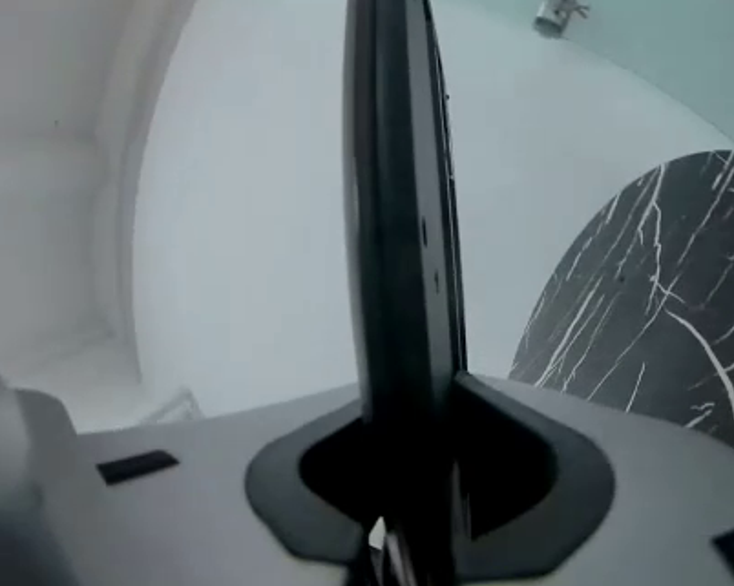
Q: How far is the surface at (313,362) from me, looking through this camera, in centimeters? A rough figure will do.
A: Somewhere near 108 cm.
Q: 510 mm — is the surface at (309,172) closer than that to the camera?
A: No
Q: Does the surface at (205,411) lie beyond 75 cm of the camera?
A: Yes
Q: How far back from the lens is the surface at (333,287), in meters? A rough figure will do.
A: Maybe 0.94 m.
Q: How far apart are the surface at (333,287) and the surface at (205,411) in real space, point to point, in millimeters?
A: Just about 1259 mm.
